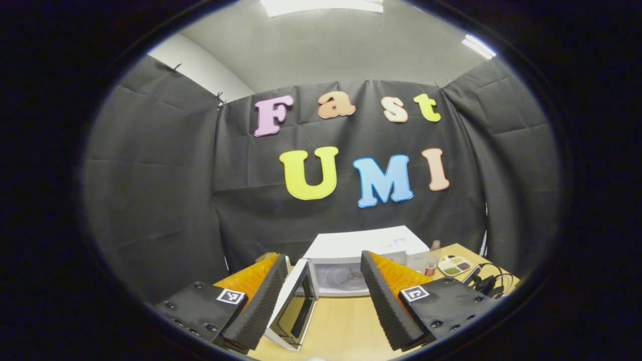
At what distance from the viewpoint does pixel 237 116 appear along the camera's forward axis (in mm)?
1041

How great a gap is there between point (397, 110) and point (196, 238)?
1640 millimetres

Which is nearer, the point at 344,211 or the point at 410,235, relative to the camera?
the point at 410,235

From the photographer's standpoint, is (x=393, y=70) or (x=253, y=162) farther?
(x=393, y=70)

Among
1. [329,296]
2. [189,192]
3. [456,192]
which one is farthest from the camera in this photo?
[456,192]

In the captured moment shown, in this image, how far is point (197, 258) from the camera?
24.38 inches

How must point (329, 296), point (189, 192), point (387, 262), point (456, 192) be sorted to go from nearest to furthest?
point (387, 262), point (329, 296), point (189, 192), point (456, 192)

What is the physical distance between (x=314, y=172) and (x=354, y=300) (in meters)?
0.803

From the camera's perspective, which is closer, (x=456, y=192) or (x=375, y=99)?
(x=456, y=192)

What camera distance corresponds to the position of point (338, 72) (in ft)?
6.251

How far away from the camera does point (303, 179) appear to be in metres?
0.935

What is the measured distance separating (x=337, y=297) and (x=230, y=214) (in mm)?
804

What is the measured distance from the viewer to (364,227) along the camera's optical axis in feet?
2.924

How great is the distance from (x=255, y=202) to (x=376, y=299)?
3.067ft

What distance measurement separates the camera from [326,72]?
1.934 m

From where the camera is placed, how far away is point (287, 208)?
2.994 ft

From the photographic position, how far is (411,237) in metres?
0.525

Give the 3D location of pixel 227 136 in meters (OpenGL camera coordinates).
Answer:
(-0.681, 0.392, -0.987)

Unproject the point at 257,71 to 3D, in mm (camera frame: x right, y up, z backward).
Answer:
(-1095, 2196, -1956)

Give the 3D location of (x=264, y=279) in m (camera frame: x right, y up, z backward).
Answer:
(-0.041, -0.078, -0.091)

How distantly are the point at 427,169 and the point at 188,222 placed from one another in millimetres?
1511

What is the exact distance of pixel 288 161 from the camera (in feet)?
3.132

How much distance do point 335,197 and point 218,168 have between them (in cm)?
79.7
